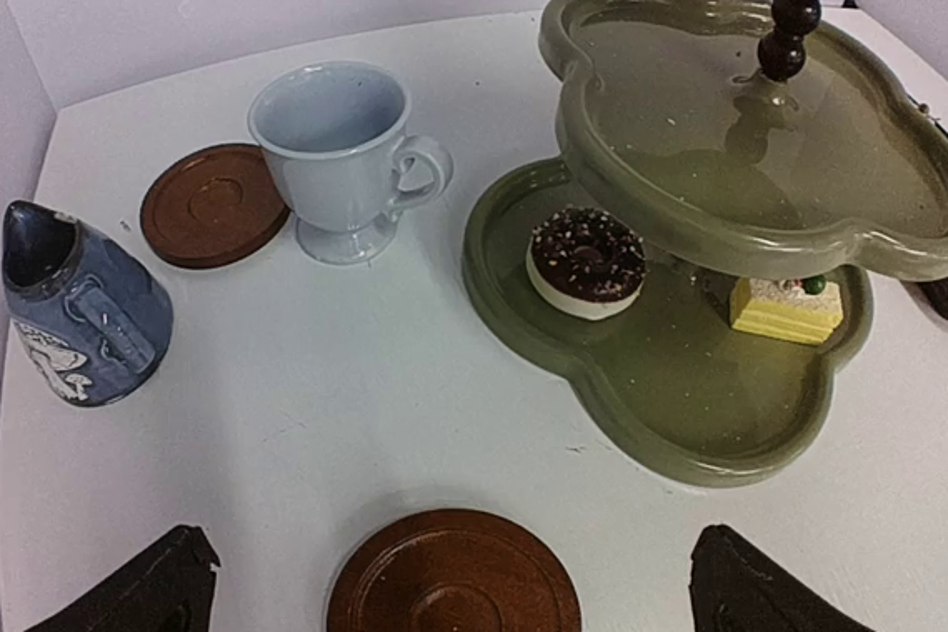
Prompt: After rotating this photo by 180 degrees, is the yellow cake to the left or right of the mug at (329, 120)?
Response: left

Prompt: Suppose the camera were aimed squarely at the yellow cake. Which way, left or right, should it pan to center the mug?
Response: left

